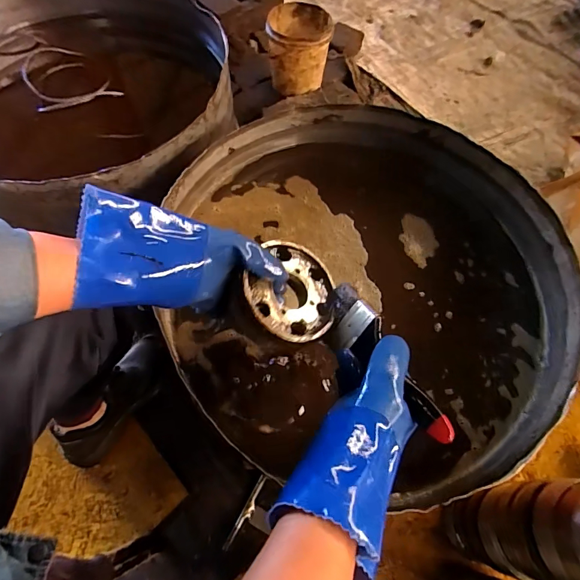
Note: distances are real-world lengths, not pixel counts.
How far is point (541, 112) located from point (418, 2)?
0.50m

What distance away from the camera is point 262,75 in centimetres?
105.1

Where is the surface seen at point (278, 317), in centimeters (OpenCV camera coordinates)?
(-1.2, 2.9, 41.0)

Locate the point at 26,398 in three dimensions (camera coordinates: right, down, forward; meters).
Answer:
(-0.243, 0.100, 0.359)

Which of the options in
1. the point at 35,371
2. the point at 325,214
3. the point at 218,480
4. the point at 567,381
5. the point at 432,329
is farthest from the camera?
the point at 218,480

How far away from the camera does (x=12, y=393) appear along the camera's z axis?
13.89 inches

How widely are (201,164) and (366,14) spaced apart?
928 mm

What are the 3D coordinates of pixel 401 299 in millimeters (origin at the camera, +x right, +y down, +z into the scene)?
(158, 13, 554)

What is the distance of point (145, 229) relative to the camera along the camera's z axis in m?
0.36

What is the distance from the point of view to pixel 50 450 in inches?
27.46

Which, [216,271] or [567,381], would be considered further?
[567,381]

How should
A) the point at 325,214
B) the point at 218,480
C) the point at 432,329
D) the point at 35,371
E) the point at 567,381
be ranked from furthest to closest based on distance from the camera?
1. the point at 218,480
2. the point at 325,214
3. the point at 432,329
4. the point at 567,381
5. the point at 35,371

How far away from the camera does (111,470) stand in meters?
0.68

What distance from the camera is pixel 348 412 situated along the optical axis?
13.64 inches

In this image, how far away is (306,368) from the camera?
506mm

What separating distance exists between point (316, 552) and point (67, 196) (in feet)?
1.77

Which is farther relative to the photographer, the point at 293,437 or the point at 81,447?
the point at 81,447

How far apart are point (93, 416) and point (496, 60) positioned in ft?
4.26

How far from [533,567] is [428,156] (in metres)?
0.57

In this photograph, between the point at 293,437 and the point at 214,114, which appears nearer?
the point at 293,437

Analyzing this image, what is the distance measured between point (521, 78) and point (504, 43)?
0.424 feet

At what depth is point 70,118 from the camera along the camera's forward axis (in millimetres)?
856

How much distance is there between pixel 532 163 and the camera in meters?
0.98
